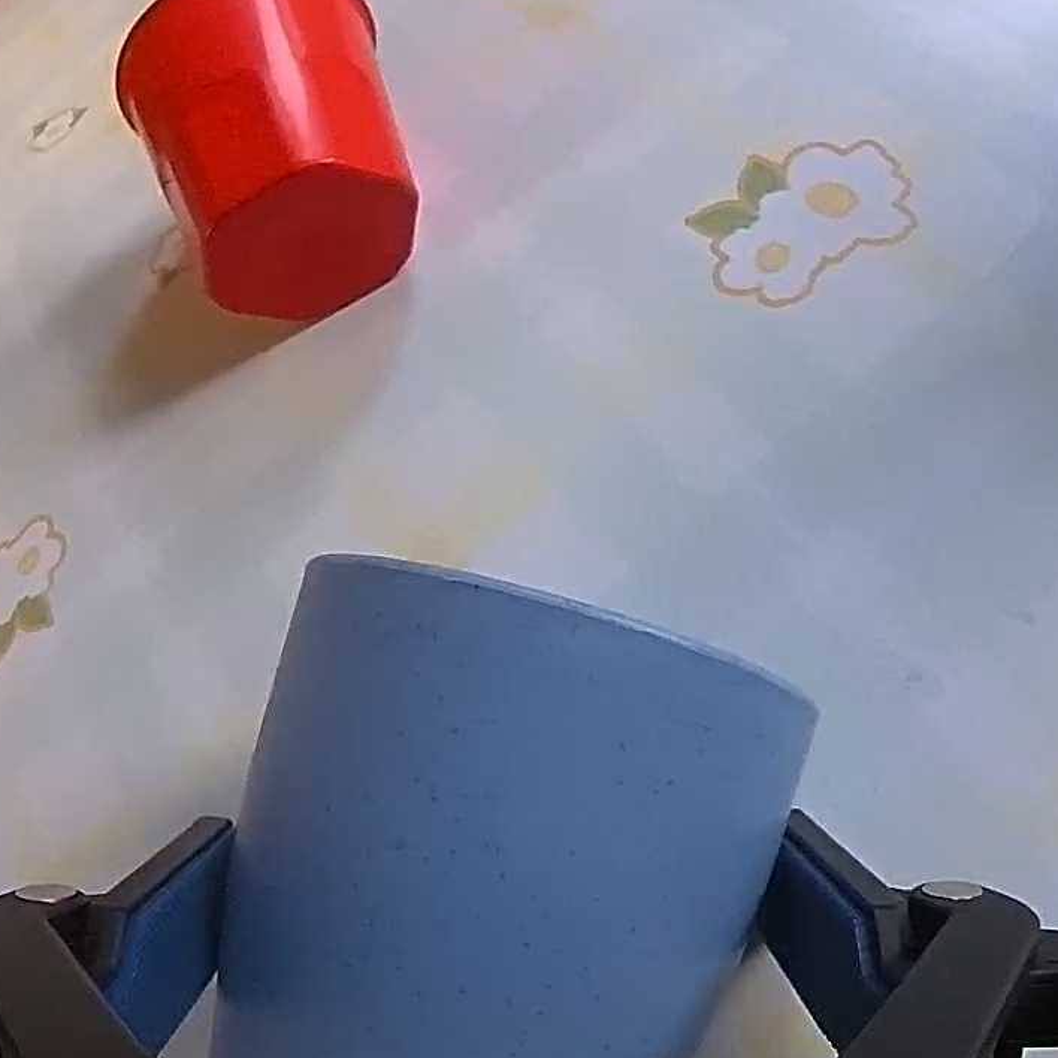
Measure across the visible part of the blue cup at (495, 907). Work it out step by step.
Real size ≈ 5.6 cm
Endpoints: (238, 836), (731, 972)
Size in the image = √((731 − 238)² + (972 − 836)²) = 511 px
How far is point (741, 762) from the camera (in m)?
0.11
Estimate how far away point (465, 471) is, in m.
0.22
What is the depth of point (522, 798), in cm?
10.3
